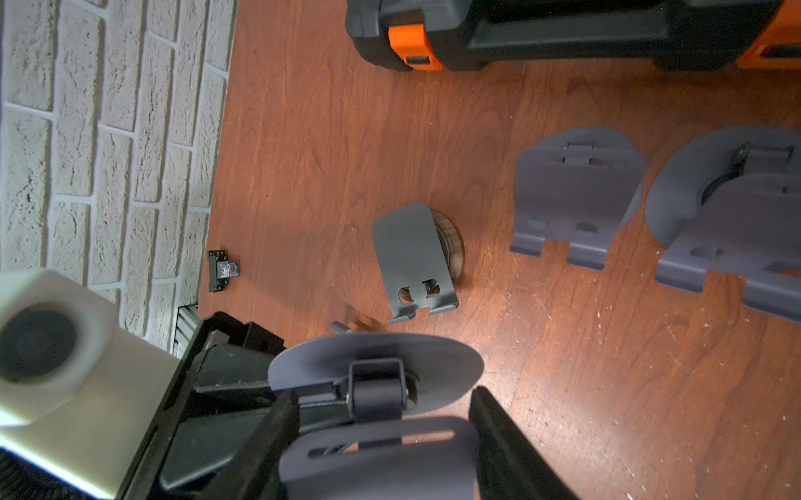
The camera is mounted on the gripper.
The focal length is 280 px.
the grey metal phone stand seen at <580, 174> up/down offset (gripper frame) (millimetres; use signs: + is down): -53
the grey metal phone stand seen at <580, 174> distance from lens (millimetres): 150
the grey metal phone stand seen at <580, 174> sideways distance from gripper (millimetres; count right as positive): +102
